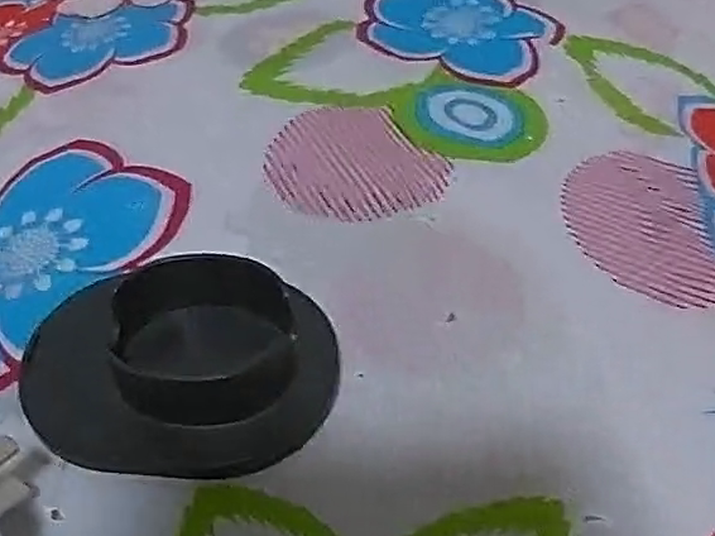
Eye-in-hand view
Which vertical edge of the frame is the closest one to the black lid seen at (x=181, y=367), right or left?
left
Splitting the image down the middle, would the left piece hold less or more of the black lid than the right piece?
more
